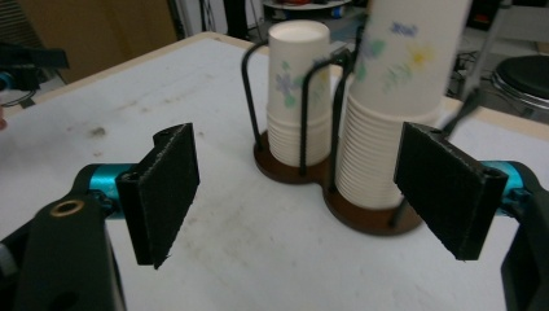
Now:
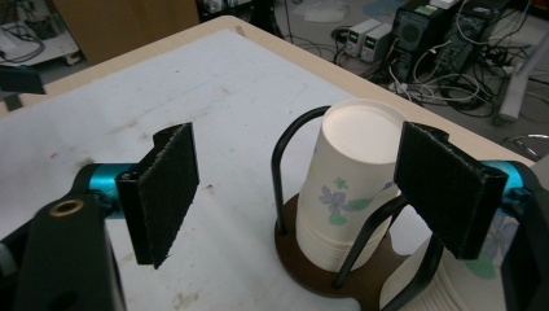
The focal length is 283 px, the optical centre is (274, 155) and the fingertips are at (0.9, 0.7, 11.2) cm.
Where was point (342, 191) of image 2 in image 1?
[287, 72]
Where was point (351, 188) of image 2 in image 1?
[293, 66]
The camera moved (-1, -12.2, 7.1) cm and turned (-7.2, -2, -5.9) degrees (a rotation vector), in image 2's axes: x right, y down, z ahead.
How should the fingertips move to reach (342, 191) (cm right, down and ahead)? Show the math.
Match in image 1: (287, 72)
Lens distortion: small
Without the rotation = (287, 72) rotated by (7.2, 2, 5.9) degrees = (309, 34)
Shift in y = 34 − 191 = -157 px
Pixels from centre = 34 − 155 = -121 px
Depth = (focal length × move down − pixels from centre × move ahead) ÷ shift = (283 × (-12.2) − (-121) × 7.1) ÷ (-157) = (-3452.6 − (-859.1)) ÷ (-157) = -2593.5 ÷ (-157) = 16.5 cm
Right of the camera = (x − centre x) × depth ÷ focal length = (342 − 274) × 16.5 ÷ 283 = 4.0 cm
Down from the camera = (y − centre y) × depth ÷ focal length = (191 − 155) × 16.5 ÷ 283 = 2.1 cm
From the fingertips = (right, down, depth) − fingertips = (4.0, 2.1, 16.5) − (0.9, 0.7, 11.2) = (3.1, 1.4, 5.3) cm
Between the fingers? no
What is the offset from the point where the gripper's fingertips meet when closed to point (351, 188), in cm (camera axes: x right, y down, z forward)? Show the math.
Match in image 1: (293, 66)
Lens distortion: small
Without the rotation = (293, 66) rotated by (7.2, 2, 5.9) degrees = (316, 28)
Shift in y = 28 − 188 = -160 px
Pixels from centre = 28 − 155 = -127 px
Depth = (focal length × move down − pixels from centre × move ahead) ÷ shift = (283 × (-12.2) − (-127) × 7.1) ÷ (-160) = (-3452.6 − (-901.7)) ÷ (-160) = -2550.9 ÷ (-160) = 15.9 cm
Right of the camera = (x − centre x) × depth ÷ focal length = (351 − 274) × 15.9 ÷ 283 = 4.3 cm
Down from the camera = (y − centre y) × depth ÷ focal length = (188 − 155) × 15.9 ÷ 283 = 1.9 cm
From the fingertips = (right, down, depth) − fingertips = (4.3, 1.9, 15.9) − (0.9, 0.7, 11.2) = (3.4, 1.2, 4.7) cm
Between the fingers? no
